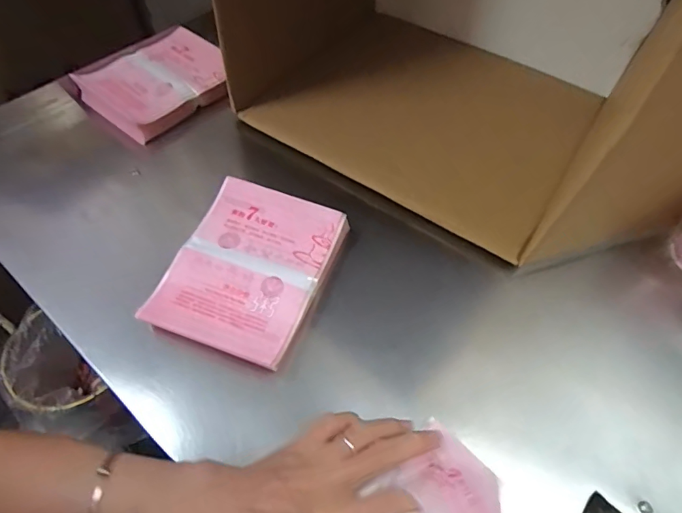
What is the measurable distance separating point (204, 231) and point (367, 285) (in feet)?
0.65

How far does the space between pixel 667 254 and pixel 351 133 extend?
38.9 centimetres

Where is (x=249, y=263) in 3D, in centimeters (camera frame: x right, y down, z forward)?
(-8.1, 0.6, 40.9)

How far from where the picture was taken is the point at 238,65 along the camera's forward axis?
27.93 inches

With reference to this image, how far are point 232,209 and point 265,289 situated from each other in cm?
9.6

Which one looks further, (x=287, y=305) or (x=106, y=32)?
(x=106, y=32)

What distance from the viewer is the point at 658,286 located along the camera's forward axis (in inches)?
18.37

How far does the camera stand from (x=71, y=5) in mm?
655

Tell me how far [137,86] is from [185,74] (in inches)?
2.31

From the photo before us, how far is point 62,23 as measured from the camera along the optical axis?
0.68 metres

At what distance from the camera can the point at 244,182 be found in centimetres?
44.3

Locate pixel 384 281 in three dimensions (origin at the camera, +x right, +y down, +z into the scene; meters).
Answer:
(0.050, 0.029, 0.528)

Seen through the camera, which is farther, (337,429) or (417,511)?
(337,429)

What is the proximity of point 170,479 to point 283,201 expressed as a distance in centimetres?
25.1

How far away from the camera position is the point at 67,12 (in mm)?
664

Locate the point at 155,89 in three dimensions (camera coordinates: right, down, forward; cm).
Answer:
(-21.5, -19.3, 53.1)

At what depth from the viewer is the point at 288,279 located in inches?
15.78

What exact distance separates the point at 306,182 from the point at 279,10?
0.26 meters

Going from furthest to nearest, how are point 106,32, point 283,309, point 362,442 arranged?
1. point 106,32
2. point 283,309
3. point 362,442

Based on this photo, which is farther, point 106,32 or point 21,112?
point 106,32

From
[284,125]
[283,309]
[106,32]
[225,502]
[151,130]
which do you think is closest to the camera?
[225,502]

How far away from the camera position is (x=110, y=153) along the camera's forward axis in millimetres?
699

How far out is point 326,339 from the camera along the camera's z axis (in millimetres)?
572
